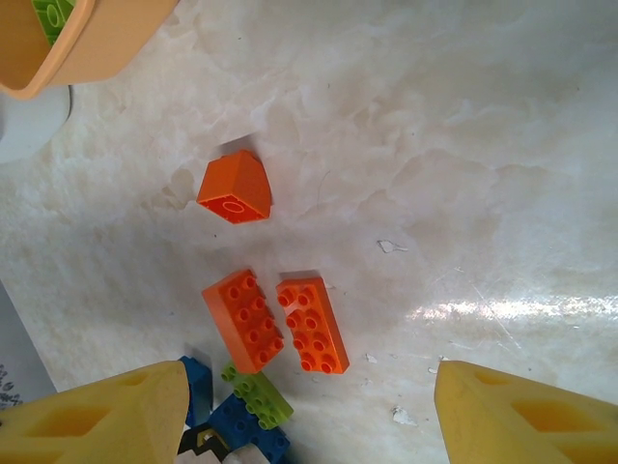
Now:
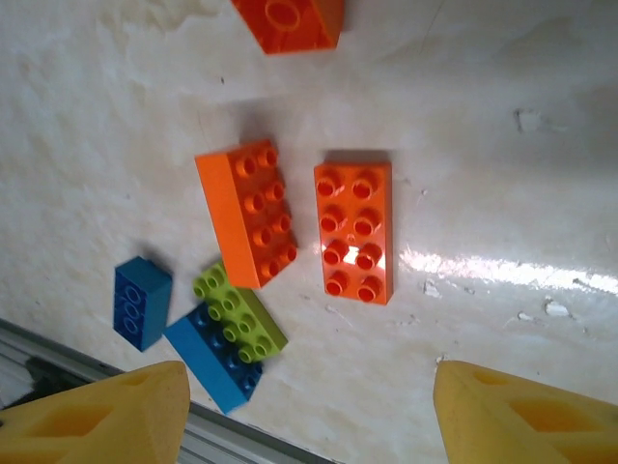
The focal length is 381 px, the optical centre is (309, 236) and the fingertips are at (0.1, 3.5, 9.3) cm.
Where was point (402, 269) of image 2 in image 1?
[349, 346]
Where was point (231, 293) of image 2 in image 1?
[246, 377]
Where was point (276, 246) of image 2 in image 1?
[264, 340]
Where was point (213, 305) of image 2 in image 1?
[237, 388]
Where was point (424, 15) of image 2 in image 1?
[313, 193]
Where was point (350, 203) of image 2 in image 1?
[299, 308]
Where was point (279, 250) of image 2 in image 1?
[267, 343]
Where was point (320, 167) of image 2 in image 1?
[279, 286]
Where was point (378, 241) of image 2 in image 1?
[322, 330]
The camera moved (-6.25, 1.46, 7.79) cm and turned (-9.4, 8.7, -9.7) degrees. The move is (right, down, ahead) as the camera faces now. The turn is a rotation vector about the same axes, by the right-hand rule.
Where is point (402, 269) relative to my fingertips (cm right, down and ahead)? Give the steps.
Same point in image 1: (349, 346)
Lens distortion: small
With the camera's turn undone = (349, 346) rotated by (9.4, -8.7, 9.7) degrees = (278, 281)
Parallax in x = 278 − 402 = -124 px
Pixels from centre = 278 − 309 = -31 px
Depth = (focal length × move right − pixels from centre × move ahead) ÷ parallax = (381 × (-6.25) − (-31) × 7.79) ÷ (-124) = (-2381.25 − (-241.49)) ÷ (-124) = -2139.76 ÷ (-124) = 17.3 cm
Right of the camera = (x − centre x) × depth ÷ focal length = (402 − 309) × 17.3 ÷ 381 = 4.2 cm
Down from the camera = (y − centre y) × depth ÷ focal length = (269 − 236) × 17.3 ÷ 381 = 1.5 cm
Offset = (right, down, depth) − fingertips = (4.2, 1.5, 17.3) − (0.1, 3.5, 9.3) = (4.1, -2.0, 8.0) cm
Between the fingers? no
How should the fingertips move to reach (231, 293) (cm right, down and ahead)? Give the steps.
Same point in image 1: (246, 377)
Lens distortion: small
With the camera's turn undone = (246, 377) rotated by (9.4, -8.7, 9.7) degrees = (171, 297)
Parallax in x = 171 − 231 = -60 px
Pixels from centre = 171 − 309 = -138 px
Depth = (focal length × move right − pixels from centre × move ahead) ÷ parallax = (381 × (-6.25) − (-138) × 7.79) ÷ (-60) = (-2381.25 − (-1075.02)) ÷ (-60) = -1306.23 ÷ (-60) = 21.8 cm
Right of the camera = (x − centre x) × depth ÷ focal length = (231 − 309) × 21.8 ÷ 381 = -4.5 cm
Down from the camera = (y − centre y) × depth ÷ focal length = (293 − 236) × 21.8 ÷ 381 = 3.3 cm
Offset = (right, down, depth) − fingertips = (-4.5, 3.3, 21.8) − (0.1, 3.5, 9.3) = (-4.6, -0.2, 12.5) cm
Between the fingers? no
